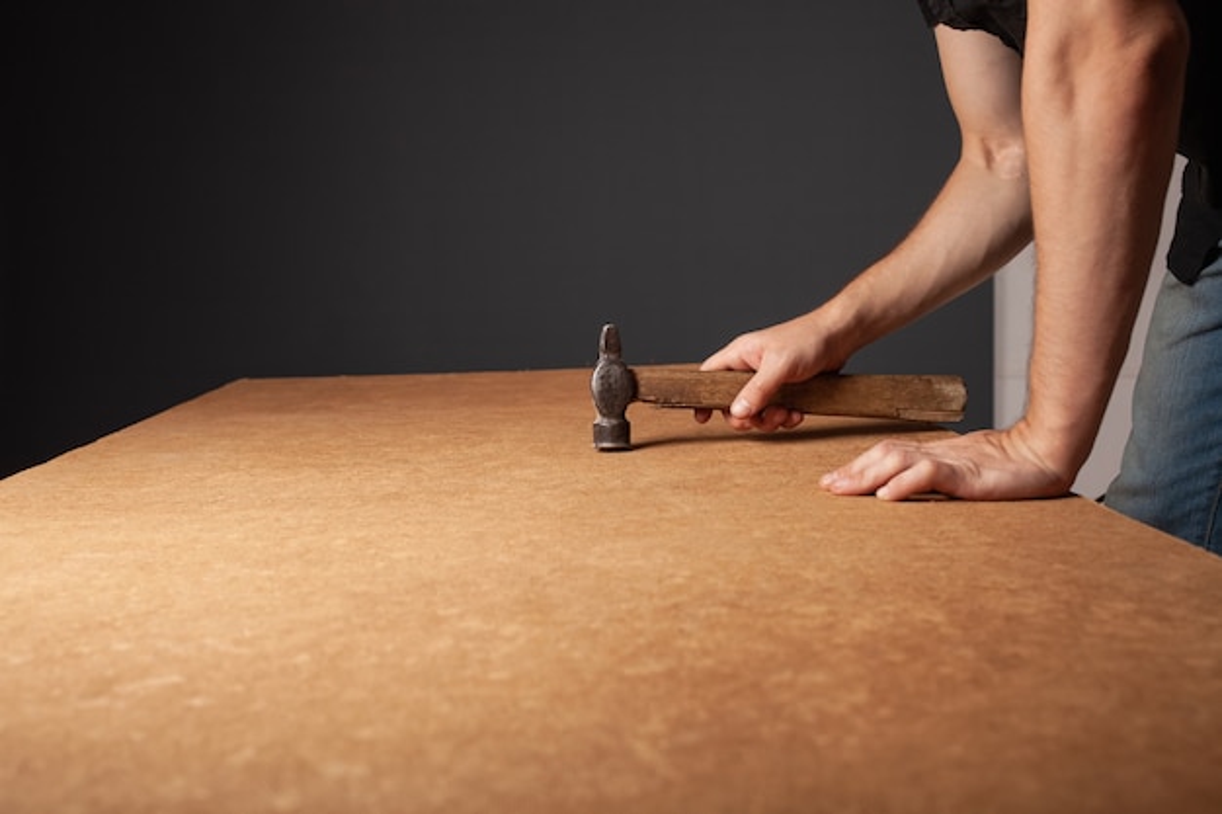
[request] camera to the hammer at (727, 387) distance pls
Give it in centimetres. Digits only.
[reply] 169.1
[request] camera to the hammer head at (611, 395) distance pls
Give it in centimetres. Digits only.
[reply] 165.5
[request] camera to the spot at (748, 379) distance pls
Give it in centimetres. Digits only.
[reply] 169.5
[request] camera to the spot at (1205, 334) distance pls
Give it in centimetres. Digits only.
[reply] 177.3
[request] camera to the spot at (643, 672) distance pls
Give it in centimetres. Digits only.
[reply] 109.5
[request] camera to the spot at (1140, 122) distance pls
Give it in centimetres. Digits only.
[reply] 139.9
